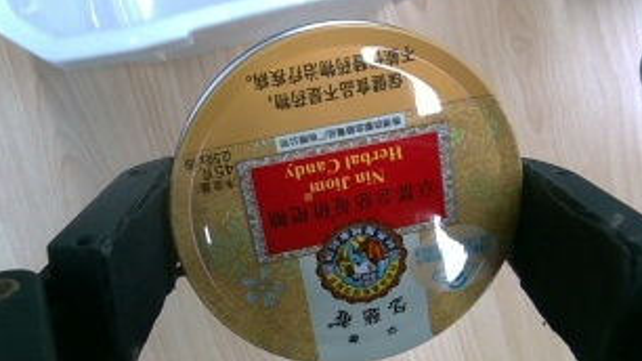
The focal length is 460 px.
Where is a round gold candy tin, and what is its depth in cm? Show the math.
Location: (347, 177)
Endpoints: (173, 192), (519, 192)
Span in the image = 519 - 173 = 346 px
Real span: about 6.7 cm
Depth = focal length * real span / span in the image = 460 * 6.7 / 346 = 8.9 cm
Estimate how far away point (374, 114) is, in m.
0.082
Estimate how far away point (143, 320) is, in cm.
7.8
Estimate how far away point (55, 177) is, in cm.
25.2
